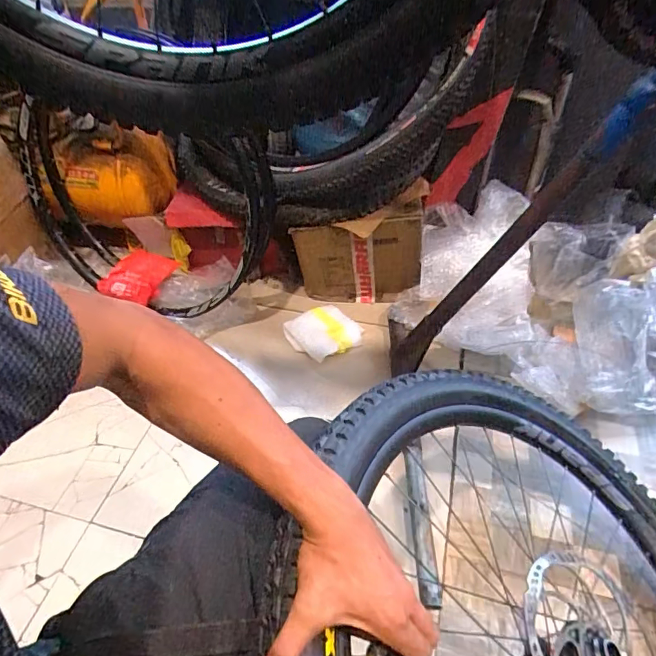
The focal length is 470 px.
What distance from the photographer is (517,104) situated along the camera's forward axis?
1109 mm

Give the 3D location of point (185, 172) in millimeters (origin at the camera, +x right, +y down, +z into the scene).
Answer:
(-344, -377, 1149)

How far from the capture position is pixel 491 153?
1239 millimetres

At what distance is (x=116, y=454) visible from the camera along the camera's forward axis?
0.922 metres

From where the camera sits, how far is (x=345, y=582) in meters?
0.364

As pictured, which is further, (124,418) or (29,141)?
(29,141)

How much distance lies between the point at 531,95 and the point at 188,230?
87.5 cm

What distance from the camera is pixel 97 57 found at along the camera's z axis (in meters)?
0.442

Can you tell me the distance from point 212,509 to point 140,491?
1.521ft

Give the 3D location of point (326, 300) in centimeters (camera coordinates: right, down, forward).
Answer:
(-0.4, -7.0, 121.9)

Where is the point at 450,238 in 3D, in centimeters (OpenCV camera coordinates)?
(30.6, -22.4, 119.5)

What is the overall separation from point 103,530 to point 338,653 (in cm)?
60.5

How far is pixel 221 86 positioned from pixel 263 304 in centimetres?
77.8

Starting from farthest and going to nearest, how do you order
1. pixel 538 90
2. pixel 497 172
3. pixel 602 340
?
pixel 497 172 > pixel 538 90 > pixel 602 340

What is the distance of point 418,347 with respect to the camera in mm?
1018

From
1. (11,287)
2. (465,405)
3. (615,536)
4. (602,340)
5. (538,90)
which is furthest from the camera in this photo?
(538,90)

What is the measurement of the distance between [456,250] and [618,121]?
0.489 m

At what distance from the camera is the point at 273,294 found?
1236 mm

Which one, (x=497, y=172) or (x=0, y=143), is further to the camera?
(x=497, y=172)

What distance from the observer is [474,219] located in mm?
1204

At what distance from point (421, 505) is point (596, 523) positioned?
27.8 centimetres

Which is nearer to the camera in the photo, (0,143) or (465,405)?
(465,405)

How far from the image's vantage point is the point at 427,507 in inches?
32.11
